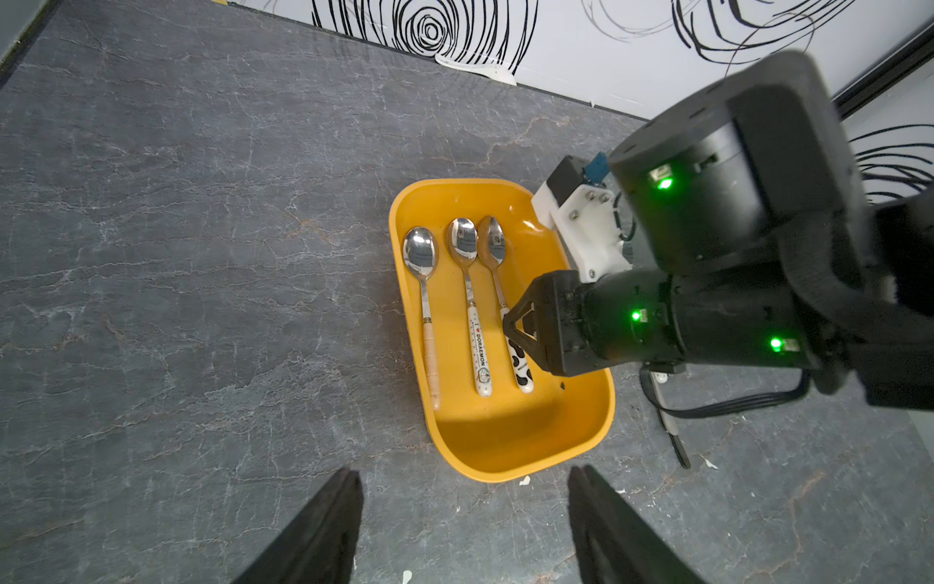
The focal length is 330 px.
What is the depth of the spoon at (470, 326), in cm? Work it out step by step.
True size ≈ 16.7 cm
Edges: (459, 218), (477, 391)
Size in the image = √((477 - 459)² + (391 - 218)²) = 174 px
Depth = focal length · true size / size in the image = 330 · 16.7 / 174 = 31.7 cm
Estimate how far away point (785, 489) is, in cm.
37.0
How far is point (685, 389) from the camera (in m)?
0.384
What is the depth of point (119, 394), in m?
0.237
